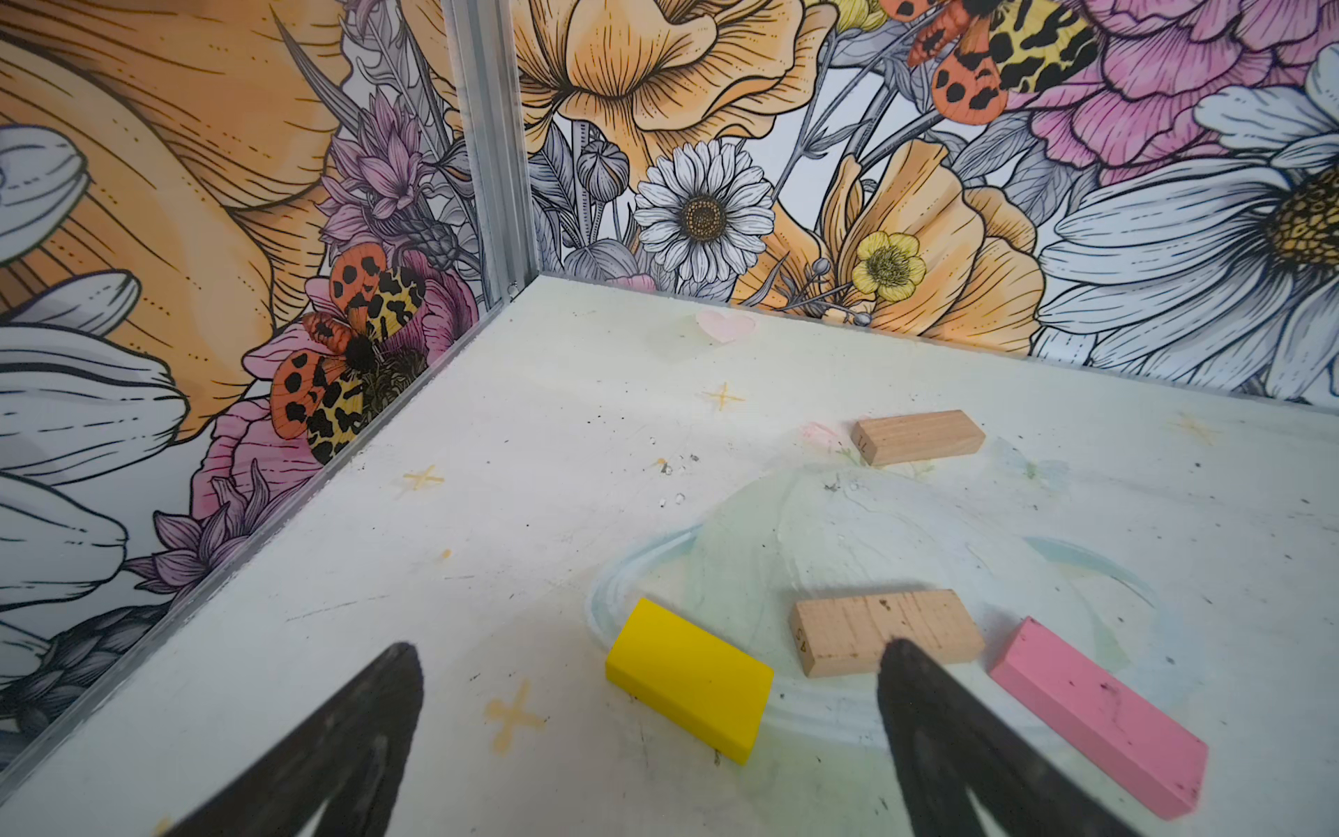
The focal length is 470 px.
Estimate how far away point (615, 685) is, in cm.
19.1
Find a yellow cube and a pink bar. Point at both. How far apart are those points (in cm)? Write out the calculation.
Yellow cube: pixel (681, 669), depth ≈ 18.2 cm
Pink bar: pixel (1146, 751), depth ≈ 16.9 cm
Gap in the image plane ≈ 16.7 cm
Depth gap = 18.2 − 16.9 = 1.3 cm
Distance = √(gap in the image plane² + depth gap²) = √(16.7² + 1.3²) = 16.8 cm
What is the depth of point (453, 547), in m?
0.235
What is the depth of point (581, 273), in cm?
50.5
